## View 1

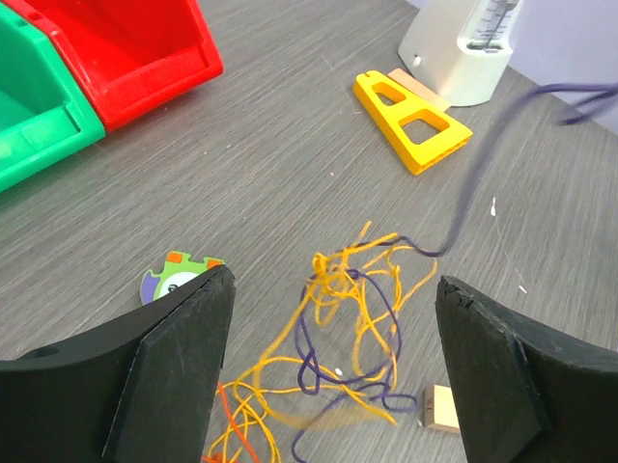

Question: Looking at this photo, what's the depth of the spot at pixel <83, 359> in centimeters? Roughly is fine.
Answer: 7 centimetres

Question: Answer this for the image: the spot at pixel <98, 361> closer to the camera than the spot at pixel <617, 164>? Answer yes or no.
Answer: yes

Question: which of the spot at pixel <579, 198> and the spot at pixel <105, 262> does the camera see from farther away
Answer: the spot at pixel <579, 198>

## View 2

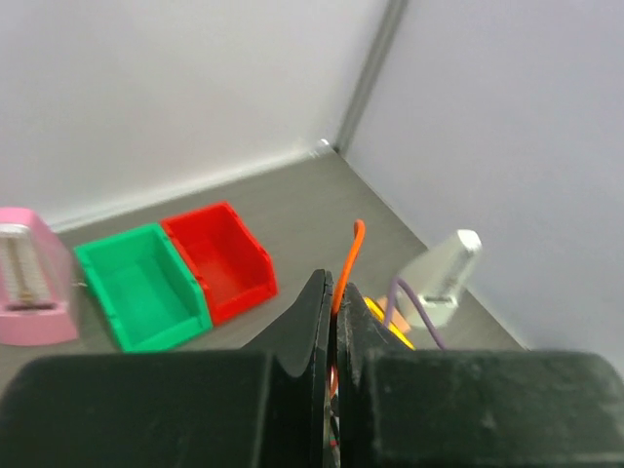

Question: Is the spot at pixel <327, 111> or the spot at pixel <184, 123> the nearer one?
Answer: the spot at pixel <184, 123>

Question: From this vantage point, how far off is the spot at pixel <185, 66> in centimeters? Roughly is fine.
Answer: 66 centimetres

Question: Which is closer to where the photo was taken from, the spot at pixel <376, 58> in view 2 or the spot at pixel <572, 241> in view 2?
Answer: the spot at pixel <572, 241> in view 2

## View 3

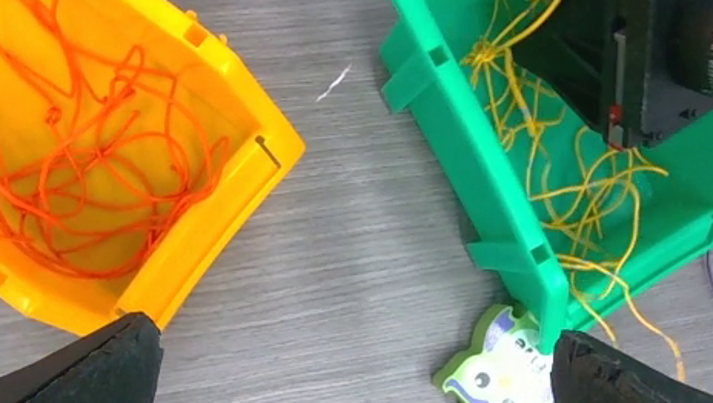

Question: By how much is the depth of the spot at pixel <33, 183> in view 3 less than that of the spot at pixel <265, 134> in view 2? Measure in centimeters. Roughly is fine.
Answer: 58 centimetres

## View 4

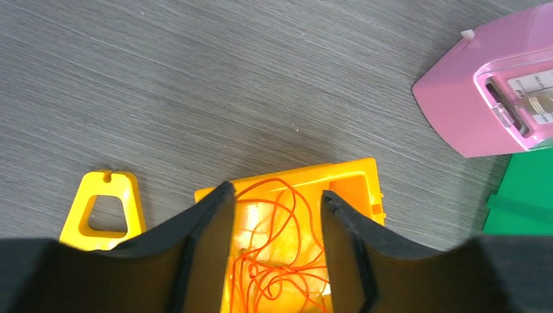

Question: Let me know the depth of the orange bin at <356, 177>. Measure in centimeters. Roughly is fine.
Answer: 20 centimetres

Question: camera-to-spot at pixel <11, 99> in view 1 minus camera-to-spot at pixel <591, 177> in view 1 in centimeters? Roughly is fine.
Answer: -14 centimetres

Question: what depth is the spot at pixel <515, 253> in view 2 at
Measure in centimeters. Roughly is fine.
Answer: 81 centimetres

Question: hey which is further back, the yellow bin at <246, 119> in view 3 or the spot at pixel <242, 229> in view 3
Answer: the spot at pixel <242, 229> in view 3

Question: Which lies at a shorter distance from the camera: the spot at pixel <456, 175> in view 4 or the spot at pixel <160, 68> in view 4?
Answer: the spot at pixel <160, 68> in view 4

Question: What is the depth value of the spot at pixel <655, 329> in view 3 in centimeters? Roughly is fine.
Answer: 36 centimetres

